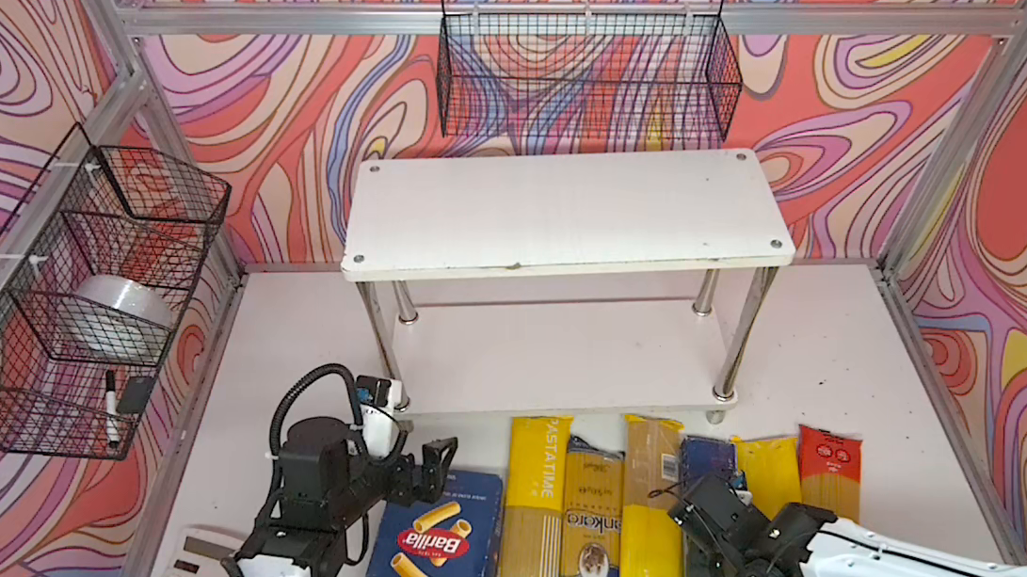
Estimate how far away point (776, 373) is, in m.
1.10
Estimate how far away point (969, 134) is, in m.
1.06
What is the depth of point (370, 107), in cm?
104.5
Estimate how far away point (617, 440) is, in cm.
100.5
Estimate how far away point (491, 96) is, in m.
1.04
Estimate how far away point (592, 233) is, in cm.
78.4
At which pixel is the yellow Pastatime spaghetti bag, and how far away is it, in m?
(532, 535), 0.892 m
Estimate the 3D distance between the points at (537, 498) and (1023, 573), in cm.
55.9
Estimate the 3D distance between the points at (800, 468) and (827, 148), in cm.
52.3
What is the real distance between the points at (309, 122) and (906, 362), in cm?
101.8
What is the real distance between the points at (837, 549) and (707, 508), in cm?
13.9
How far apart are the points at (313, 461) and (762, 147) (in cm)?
85.5
